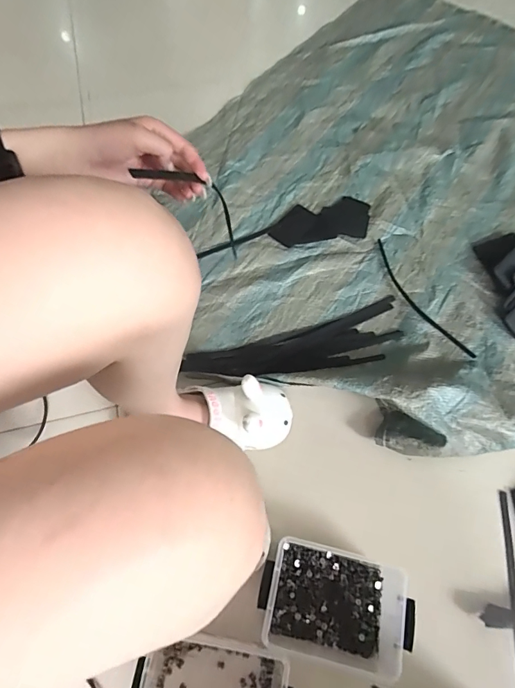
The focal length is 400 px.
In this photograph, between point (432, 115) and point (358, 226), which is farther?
point (432, 115)

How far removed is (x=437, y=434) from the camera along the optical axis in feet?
1.959

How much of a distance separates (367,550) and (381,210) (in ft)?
2.233

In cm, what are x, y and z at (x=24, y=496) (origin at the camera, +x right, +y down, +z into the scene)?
(-9.8, 6.4, 16.9)

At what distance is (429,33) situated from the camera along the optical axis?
1237mm

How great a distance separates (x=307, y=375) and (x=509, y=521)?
38.9 cm

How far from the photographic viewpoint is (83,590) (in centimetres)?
17.0

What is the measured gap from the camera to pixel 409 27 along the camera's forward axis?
50.60 inches

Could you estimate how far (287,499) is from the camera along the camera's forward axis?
62.6 cm

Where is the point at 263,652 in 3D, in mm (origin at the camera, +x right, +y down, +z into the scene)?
(7, 369, 483)

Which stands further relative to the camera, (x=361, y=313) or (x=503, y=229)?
(x=503, y=229)

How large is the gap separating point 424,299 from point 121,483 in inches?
29.40

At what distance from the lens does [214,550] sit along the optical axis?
0.181m

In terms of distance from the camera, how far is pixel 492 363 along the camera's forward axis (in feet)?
2.370

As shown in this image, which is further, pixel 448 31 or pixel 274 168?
pixel 448 31

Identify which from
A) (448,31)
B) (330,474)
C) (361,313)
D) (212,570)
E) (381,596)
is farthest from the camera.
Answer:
(448,31)

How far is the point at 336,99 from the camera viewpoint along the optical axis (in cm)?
107.1

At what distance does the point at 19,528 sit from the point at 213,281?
2.193 feet

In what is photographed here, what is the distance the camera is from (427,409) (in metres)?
0.590

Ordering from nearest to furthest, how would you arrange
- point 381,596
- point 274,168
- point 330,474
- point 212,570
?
point 212,570 → point 381,596 → point 330,474 → point 274,168

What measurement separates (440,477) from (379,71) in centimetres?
115.5

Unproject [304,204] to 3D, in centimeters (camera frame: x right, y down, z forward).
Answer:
(10.5, -31.0, 89.5)

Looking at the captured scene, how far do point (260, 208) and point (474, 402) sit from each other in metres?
0.578
